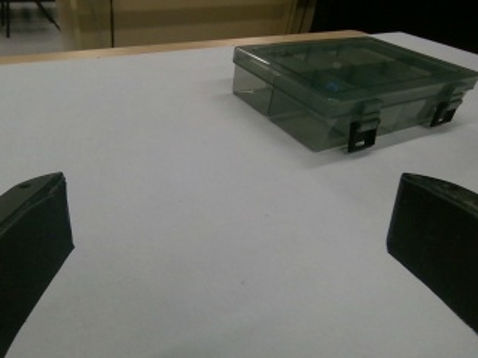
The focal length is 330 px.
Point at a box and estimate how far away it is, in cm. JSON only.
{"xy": [344, 90], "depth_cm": 24.8}
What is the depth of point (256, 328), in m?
0.143
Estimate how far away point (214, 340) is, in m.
0.137
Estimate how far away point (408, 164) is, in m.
0.258
